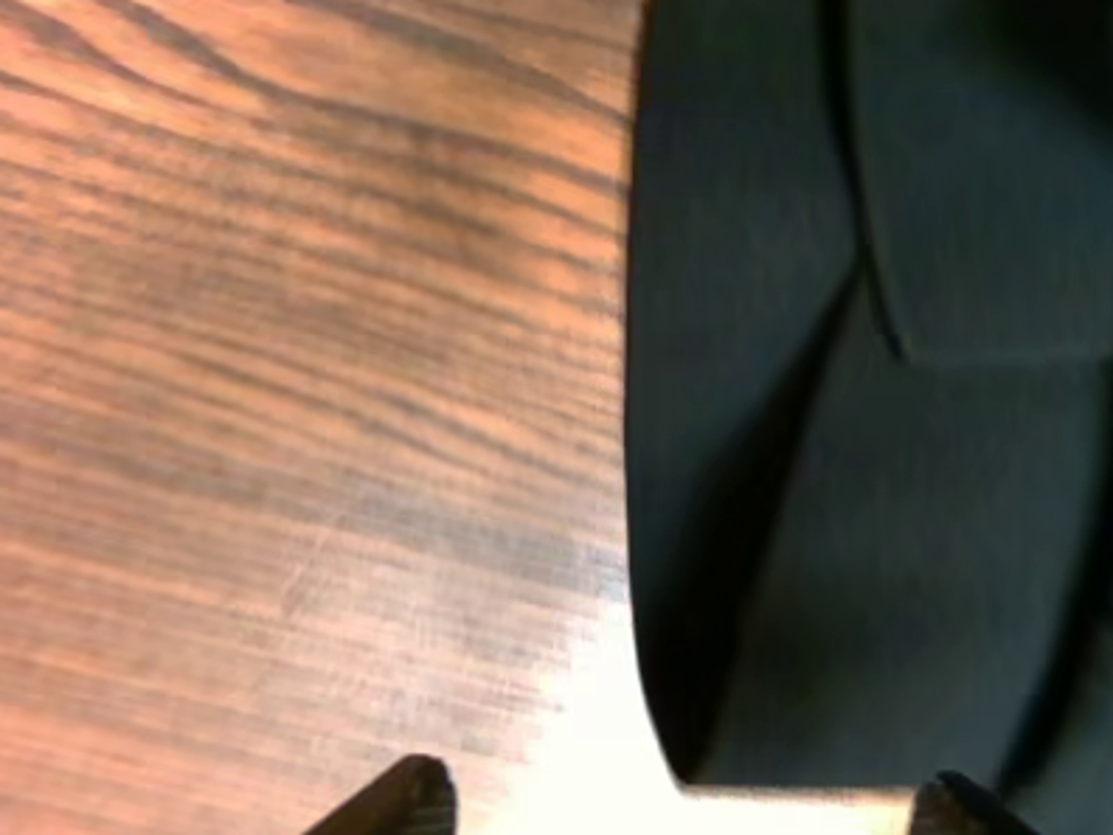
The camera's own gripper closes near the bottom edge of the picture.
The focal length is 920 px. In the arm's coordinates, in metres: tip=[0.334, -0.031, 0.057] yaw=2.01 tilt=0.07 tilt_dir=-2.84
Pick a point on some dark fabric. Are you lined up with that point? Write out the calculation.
Dark fabric: pixel (1108, 251)
Spot straight below the gripper: (682, 547)
Offset right in the picture ≈ 0.060 m
Offset up in the picture ≈ 0.049 m
Picture right, in the arm's axes = (cos(yaw), sin(yaw)) = (cos(2.01), sin(2.01)) = (-0.425, 0.905)
Picture up, in the arm's axes = (-sin(yaw), cos(yaw)) = (-0.905, -0.425)
Move = offset right * picture right + offset up * picture up = 0.060 * (-0.425, 0.905) + 0.049 * (-0.905, -0.425) = (-0.070, 0.033) m
Goal = tip + move = (0.334, -0.031) + (-0.070, 0.033) = (0.264, 0.002) m
Distance to move = sqrt((-0.070)^2 + 0.033^2) = 0.077 m
Lined up (within 0.02 m)? 0.077 >= 0.02, so no
